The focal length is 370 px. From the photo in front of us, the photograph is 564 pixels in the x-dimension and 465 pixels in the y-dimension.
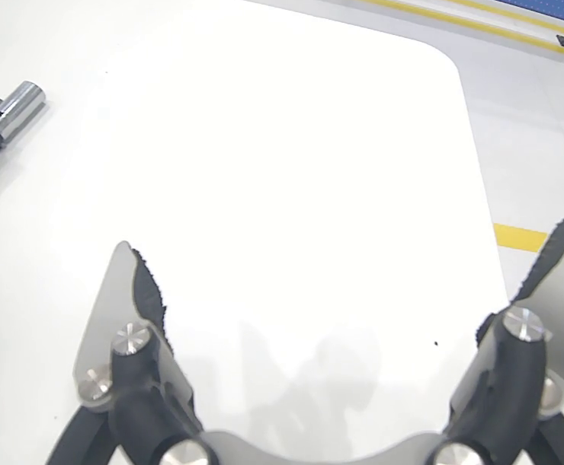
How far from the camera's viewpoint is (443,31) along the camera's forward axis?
194.5 centimetres

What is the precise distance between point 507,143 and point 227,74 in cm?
156.1

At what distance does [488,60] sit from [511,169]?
82.6cm

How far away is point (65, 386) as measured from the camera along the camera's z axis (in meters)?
0.194

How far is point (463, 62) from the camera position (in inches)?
70.34

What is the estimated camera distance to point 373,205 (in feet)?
0.884

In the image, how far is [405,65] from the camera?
373 millimetres

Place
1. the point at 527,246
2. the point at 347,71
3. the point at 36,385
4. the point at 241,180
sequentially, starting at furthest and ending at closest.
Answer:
the point at 527,246
the point at 347,71
the point at 241,180
the point at 36,385

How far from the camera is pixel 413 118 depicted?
327 millimetres

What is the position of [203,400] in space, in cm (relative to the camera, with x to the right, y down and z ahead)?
(-4.0, 8.7, 19.4)

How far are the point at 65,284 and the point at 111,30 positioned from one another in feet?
0.859

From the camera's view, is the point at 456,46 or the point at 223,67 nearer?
the point at 223,67

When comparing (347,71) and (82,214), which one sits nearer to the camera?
(82,214)

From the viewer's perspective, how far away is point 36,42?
1.110 ft

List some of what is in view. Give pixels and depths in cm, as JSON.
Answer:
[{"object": "cylinder", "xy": [18, 103], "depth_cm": 27.5}]

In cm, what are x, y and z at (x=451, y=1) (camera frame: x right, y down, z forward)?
(105.8, -145.4, 211.6)

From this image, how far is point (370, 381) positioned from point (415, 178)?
0.166 meters

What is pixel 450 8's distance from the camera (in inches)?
81.68
